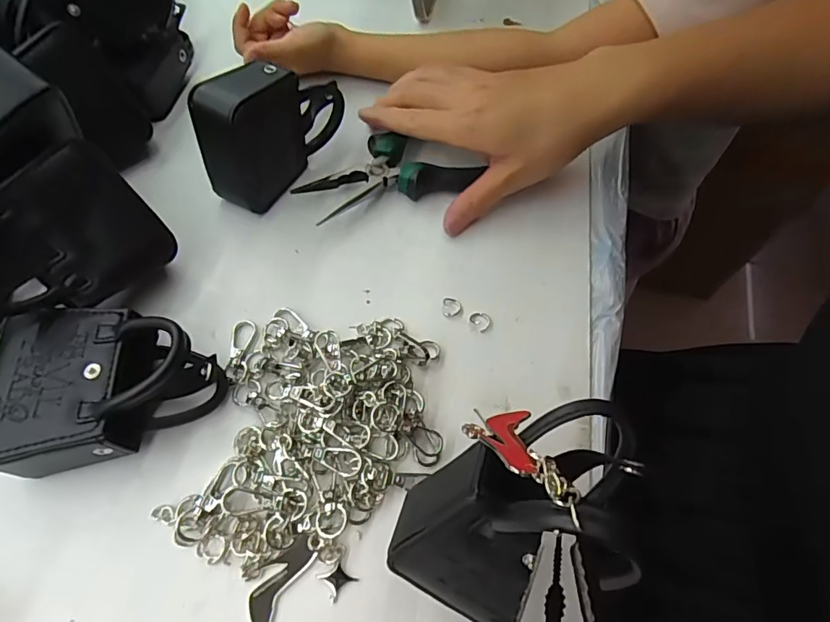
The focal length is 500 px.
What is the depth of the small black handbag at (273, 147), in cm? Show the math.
Opposite edges: (188, 109), (344, 109)
True size ≈ 10.1 cm
Size in the image = 344 − 188 = 156 px
Distance from the camera = focal length × true size / size in the image = 500 × 10.1 / 156 = 32.4 cm
